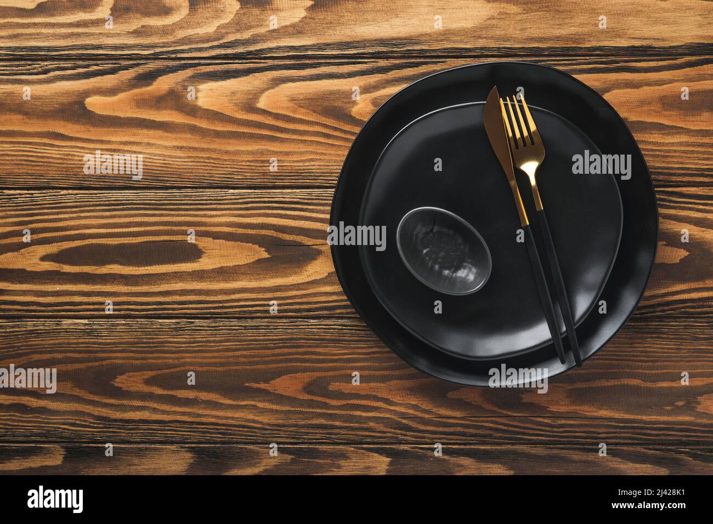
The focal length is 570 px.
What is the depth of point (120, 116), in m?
0.511
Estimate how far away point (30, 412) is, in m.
0.512
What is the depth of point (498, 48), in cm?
50.1
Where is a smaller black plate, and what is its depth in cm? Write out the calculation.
Pixel: (496, 225)
Edge pixels: (368, 190), (607, 269)
Span in the image = sqrt((607 - 368)**2 + (269 - 190)**2) = 252 px
Physical span ~ 21.2 cm
Distance from the camera = focal length * physical span / span in the image = 570 * 21.2 / 252 = 48.0 cm
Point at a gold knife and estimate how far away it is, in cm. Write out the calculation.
Pixel: (506, 163)
Edge pixels: (491, 90), (564, 362)
Span in the image = sqrt((564 - 491)**2 + (362 - 90)**2) = 282 px
Physical span ~ 23.1 cm
Distance from the camera = focal length * physical span / span in the image = 570 * 23.1 / 282 = 46.7 cm
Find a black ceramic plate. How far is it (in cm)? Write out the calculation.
Pixel: (538, 96)
Edge pixels: (333, 210), (655, 204)
Span in the image = sqrt((655 - 333)**2 + (210 - 204)**2) = 322 px
Physical span ~ 26.7 cm
Distance from the camera = focal length * physical span / span in the image = 570 * 26.7 / 322 = 47.3 cm
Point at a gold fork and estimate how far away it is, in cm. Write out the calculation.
Pixel: (530, 164)
Edge pixels: (513, 97), (579, 365)
Span in the image = sqrt((579 - 513)**2 + (365 - 97)**2) = 276 px
Physical span ~ 22.6 cm
Distance from the camera = focal length * physical span / span in the image = 570 * 22.6 / 276 = 46.7 cm
